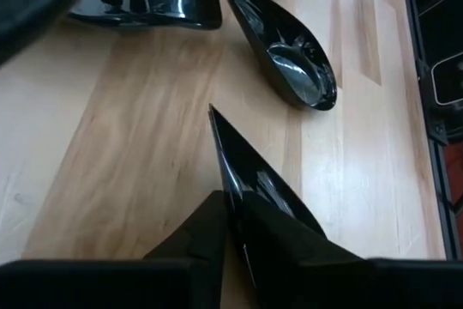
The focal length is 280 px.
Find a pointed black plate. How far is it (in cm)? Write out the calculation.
Pixel: (195, 14)
Edges: (69, 15), (220, 15)
Span in the image = 220 − 69 = 151 px
Real span ≈ 5.6 cm
Distance from the camera = focal length × real span / span in the image = 280 × 5.6 / 151 = 10.4 cm
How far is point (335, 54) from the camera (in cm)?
17.6
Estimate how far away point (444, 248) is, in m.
0.169
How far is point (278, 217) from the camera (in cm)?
8.0
